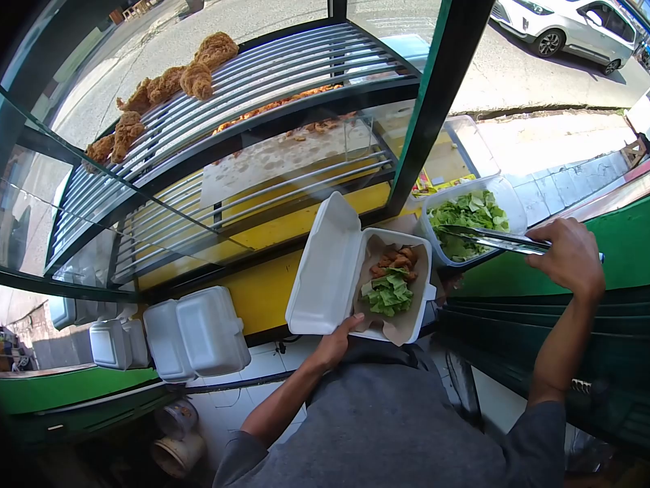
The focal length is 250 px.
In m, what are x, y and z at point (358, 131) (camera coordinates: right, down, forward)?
(0.062, -0.221, 0.455)

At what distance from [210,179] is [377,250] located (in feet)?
1.221

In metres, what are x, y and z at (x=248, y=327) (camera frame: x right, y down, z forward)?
(-0.166, 0.179, 0.501)

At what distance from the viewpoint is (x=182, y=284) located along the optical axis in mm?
495

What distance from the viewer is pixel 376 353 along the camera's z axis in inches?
17.51

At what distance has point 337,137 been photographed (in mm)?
460

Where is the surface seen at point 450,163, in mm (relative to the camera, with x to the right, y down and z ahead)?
(309, -201, 544)

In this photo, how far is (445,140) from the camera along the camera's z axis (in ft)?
1.796

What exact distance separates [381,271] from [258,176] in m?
0.284

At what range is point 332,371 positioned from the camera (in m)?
0.409

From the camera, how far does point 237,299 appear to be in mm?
524

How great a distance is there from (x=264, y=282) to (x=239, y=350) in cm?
15.9

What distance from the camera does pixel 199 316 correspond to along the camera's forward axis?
0.434 m

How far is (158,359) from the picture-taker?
0.439 meters

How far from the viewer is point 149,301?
19.75 inches
